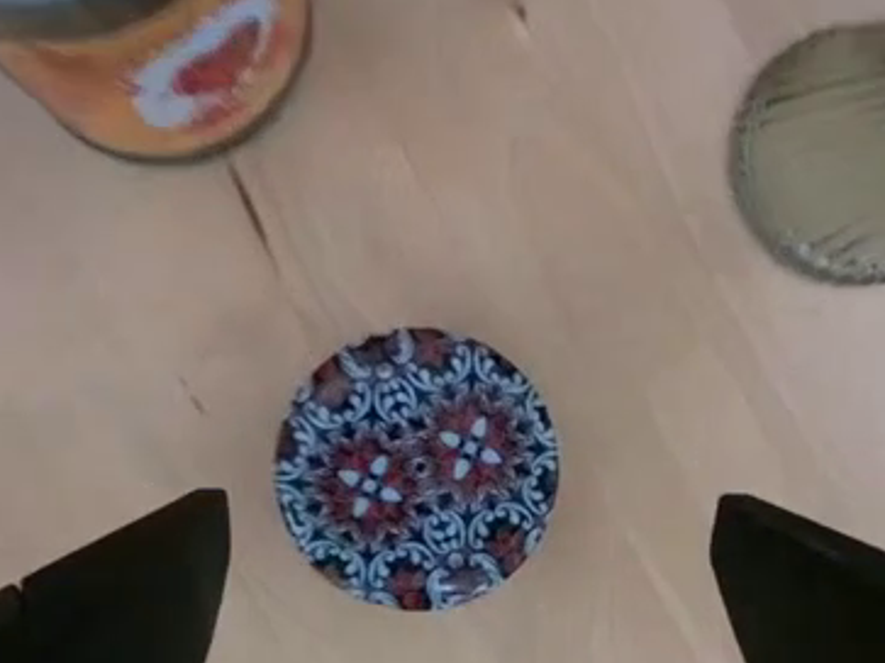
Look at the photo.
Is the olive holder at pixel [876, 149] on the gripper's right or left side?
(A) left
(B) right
B
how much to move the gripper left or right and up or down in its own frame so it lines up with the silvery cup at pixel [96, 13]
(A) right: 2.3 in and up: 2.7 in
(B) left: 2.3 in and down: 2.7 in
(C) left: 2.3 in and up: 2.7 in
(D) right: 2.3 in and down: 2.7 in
C
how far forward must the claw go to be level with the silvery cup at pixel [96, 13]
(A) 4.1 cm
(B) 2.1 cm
A
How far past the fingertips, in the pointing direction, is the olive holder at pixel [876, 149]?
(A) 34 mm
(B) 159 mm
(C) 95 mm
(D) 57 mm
C
